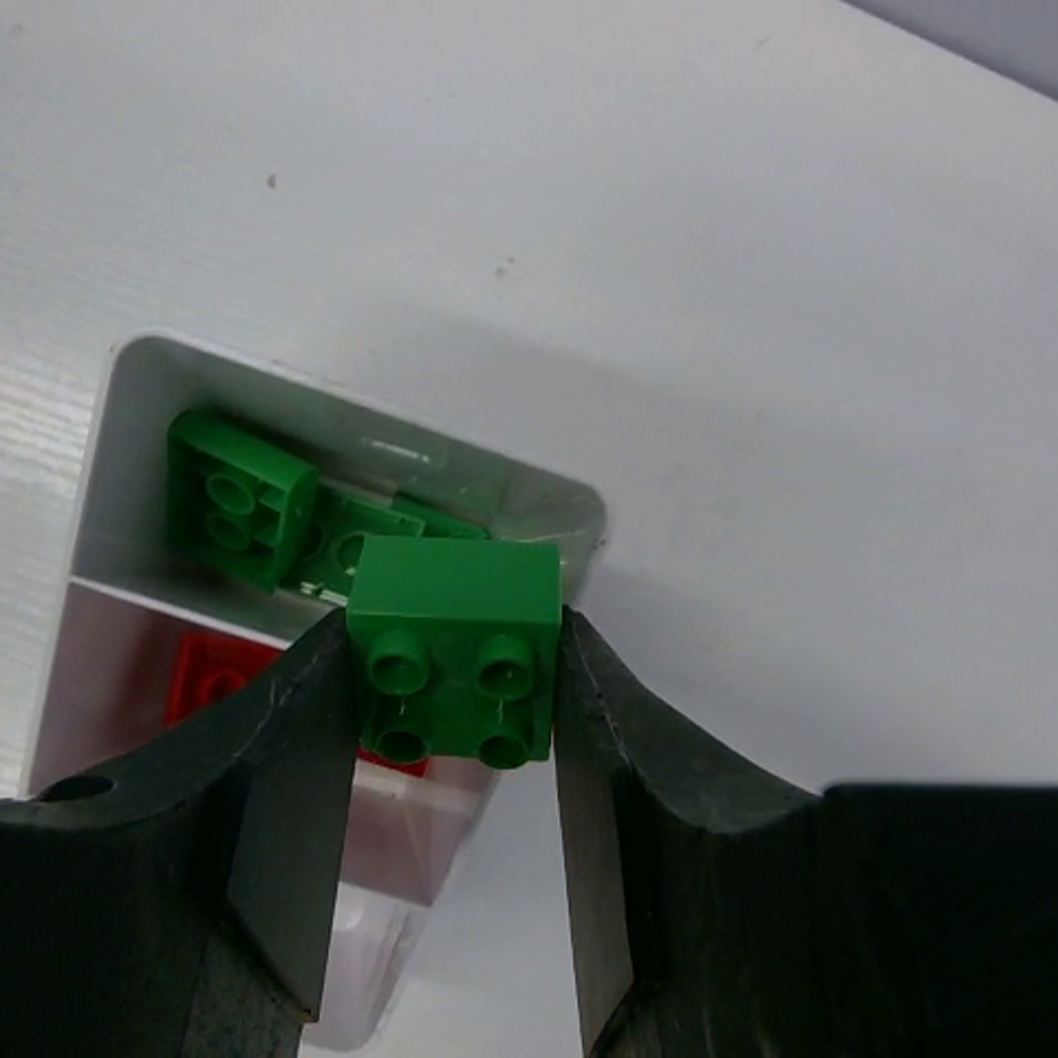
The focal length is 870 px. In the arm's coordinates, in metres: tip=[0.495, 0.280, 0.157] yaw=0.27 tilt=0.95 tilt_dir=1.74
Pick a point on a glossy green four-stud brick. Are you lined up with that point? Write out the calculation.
Glossy green four-stud brick: at (455, 635)
Spot straight below the gripper: (455, 632)
Offset right in the image ≈ -0.003 m
Offset up in the image ≈ 0.001 m
Image right, in the arm's axes = (cos(yaw), sin(yaw)) = (cos(0.27), sin(0.27)) = (0.964, 0.267)
Image up, in the arm's axes = (-sin(yaw), cos(yaw)) = (-0.267, 0.964)
Move = offset right · image right + offset up · image up = -0.003 · (0.964, 0.267) + 0.001 · (-0.267, 0.964) = (-0.003, 0.000) m
Goal = tip + move = (0.495, 0.280) + (-0.003, 0.000) = (0.492, 0.280) m
Distance to move = √((-0.003)² + 0.000²) = 0.003 m
Lined up (within 0.02 m)? 0.003 < 0.02, so yes
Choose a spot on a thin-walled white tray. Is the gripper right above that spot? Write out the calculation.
Thin-walled white tray: at (100, 474)
Spot straight below the gripper: (455, 632)
Offset right in the image ≈ -0.065 m
Offset up in the image ≈ 0.028 m
Image right, in the arm's axes = (cos(yaw), sin(yaw)) = (cos(0.27), sin(0.27)) = (0.964, 0.267)
Image up, in the arm's axes = (-sin(yaw), cos(yaw)) = (-0.267, 0.964)
Move = offset right · image right + offset up · image up = -0.065 · (0.964, 0.267) + 0.028 · (-0.267, 0.964) = (-0.070, 0.010) m
Goal = tip + move = (0.495, 0.280) + (-0.070, 0.010) = (0.425, 0.290) m
Distance to move = √((-0.070)² + 0.010²) = 0.071 m
Lined up (within 0.02 m)? 0.071 ≥ 0.02, so no
